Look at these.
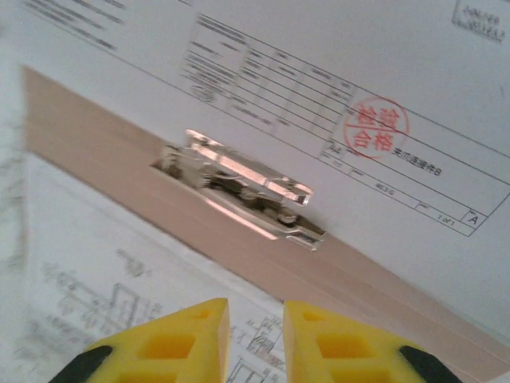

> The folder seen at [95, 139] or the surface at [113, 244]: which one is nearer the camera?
The folder seen at [95, 139]
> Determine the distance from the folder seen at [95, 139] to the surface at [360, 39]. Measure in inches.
~6.0 inches
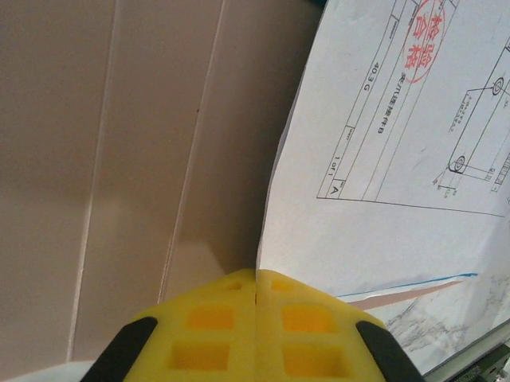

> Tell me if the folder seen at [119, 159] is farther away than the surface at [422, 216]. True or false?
False
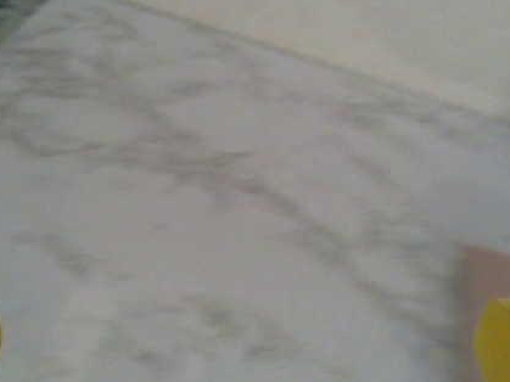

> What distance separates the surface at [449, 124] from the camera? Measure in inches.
~21.2 inches
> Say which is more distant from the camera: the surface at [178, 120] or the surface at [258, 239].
The surface at [178, 120]
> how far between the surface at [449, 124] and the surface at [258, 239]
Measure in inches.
~10.9 inches
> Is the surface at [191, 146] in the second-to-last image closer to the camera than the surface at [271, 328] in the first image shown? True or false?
True
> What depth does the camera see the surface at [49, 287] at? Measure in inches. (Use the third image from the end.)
~10.3 inches
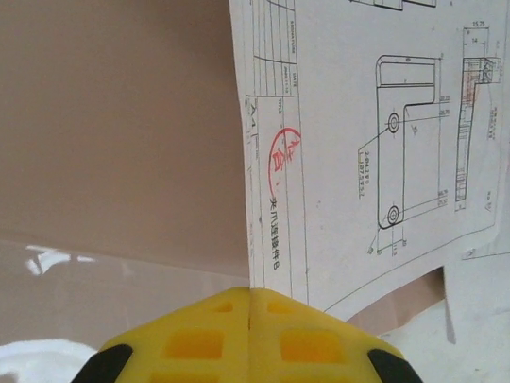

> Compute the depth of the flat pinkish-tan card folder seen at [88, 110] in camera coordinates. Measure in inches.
~4.7 inches
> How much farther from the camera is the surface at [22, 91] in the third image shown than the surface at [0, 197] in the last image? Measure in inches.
13.4 inches
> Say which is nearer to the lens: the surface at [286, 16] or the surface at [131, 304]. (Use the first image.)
The surface at [286, 16]
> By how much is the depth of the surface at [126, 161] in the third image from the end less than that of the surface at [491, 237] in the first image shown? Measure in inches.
2.3 inches
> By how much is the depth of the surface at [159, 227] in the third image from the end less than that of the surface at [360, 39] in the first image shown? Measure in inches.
1.5 inches
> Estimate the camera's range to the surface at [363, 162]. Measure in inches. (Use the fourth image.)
~5.4 inches
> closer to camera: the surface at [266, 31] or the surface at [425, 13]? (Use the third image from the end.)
The surface at [266, 31]
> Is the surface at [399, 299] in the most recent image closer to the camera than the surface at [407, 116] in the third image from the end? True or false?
False
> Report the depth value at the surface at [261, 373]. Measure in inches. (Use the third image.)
~13.4 inches
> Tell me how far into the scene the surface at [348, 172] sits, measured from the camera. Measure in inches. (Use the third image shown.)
~18.5 inches
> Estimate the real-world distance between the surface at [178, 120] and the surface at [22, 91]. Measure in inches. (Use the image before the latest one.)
~6.1 inches
